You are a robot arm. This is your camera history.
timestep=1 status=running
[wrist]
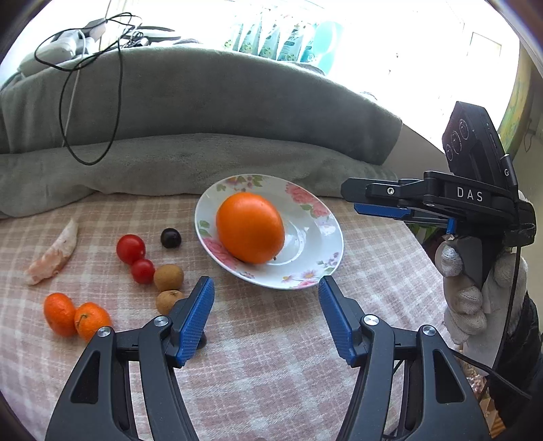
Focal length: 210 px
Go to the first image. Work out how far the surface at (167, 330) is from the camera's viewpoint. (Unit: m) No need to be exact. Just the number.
0.07
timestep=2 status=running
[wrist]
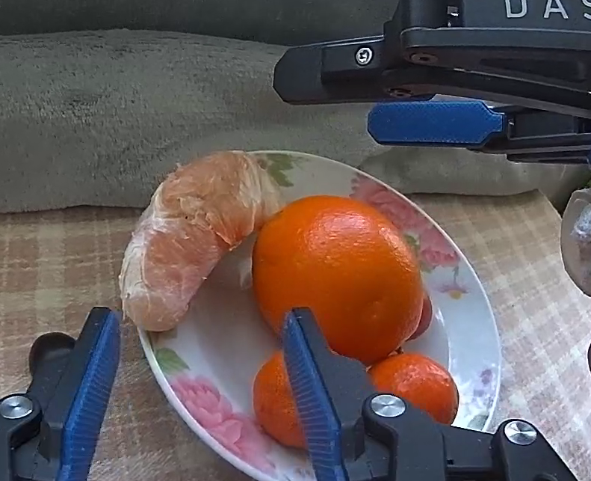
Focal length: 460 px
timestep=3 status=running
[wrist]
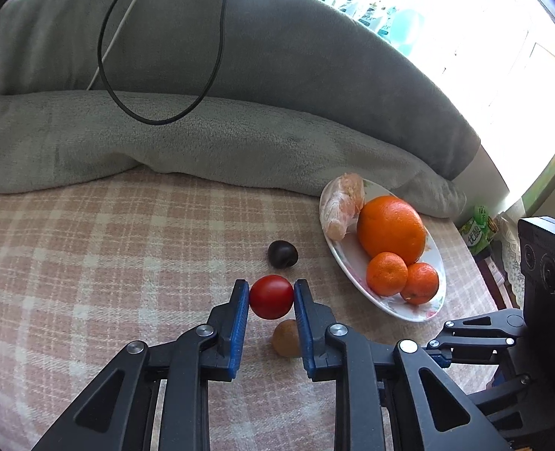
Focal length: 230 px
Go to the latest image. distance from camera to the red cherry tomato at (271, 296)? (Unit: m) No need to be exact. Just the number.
0.12
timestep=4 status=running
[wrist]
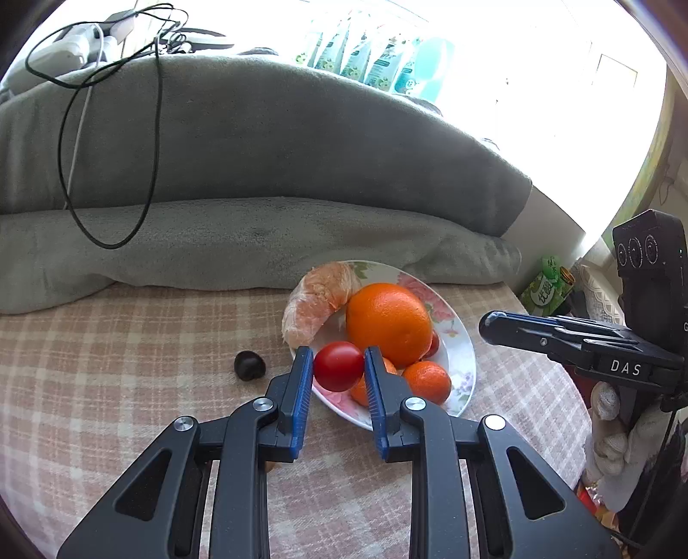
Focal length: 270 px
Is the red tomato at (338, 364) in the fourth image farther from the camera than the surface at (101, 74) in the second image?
No
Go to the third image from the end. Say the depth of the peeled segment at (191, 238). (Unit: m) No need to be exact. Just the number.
0.16
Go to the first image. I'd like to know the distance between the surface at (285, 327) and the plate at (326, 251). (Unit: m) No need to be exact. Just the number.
0.10
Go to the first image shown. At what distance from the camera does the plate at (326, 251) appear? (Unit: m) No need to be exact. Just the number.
0.24
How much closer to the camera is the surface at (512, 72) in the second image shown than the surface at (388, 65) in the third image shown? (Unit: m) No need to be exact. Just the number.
0.11
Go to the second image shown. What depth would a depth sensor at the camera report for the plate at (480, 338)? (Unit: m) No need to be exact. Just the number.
0.22
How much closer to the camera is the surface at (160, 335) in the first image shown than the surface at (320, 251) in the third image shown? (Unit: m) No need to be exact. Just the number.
0.15
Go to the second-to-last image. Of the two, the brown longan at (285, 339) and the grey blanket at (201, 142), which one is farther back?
grey blanket
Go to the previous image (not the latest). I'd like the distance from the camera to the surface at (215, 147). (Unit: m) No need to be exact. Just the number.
0.19
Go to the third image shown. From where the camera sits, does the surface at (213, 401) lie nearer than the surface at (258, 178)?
Yes
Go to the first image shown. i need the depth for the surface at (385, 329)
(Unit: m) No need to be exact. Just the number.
0.06
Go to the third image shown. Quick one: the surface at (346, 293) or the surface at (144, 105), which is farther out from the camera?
surface at (346, 293)
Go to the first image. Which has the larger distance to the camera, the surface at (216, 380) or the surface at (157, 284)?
surface at (157, 284)
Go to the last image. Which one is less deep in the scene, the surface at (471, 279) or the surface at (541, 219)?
surface at (471, 279)
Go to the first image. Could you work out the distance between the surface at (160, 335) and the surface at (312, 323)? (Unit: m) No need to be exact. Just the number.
0.17
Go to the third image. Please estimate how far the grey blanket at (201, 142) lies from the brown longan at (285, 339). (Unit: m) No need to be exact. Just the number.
0.16
